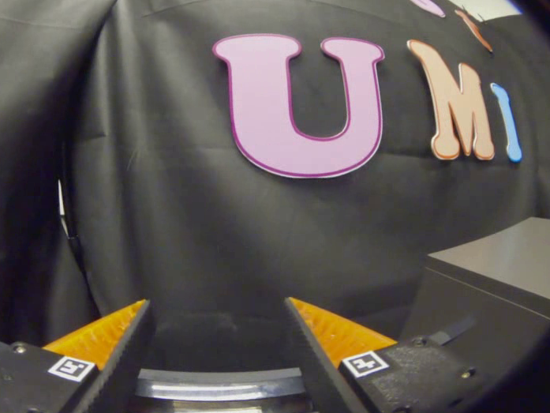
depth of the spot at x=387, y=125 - 37 centimeters.
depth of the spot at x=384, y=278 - 37 centimeters.
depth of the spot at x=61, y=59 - 21 centimeters.
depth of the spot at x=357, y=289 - 36 centimeters.
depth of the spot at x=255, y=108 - 32 centimeters.
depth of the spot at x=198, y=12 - 29 centimeters.
